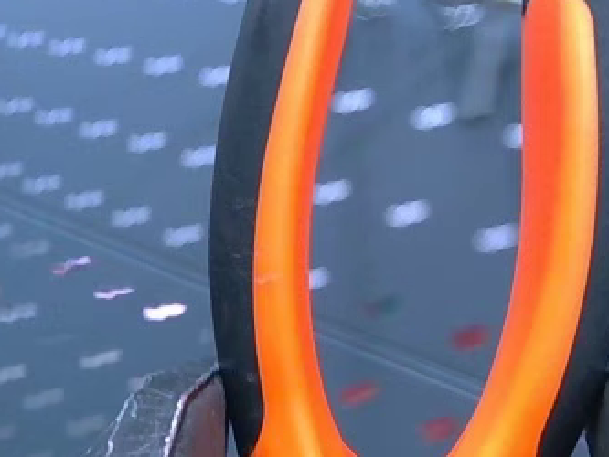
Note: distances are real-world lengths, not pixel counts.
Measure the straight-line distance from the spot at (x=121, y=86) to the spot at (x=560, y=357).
~201 millimeters

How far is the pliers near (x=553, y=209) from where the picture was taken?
~86 millimeters

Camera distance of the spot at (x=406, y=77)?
~191 millimeters

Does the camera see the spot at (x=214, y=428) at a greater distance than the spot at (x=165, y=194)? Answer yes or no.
no

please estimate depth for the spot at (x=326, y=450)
~88 millimeters

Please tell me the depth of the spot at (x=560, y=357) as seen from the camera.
~83 millimeters

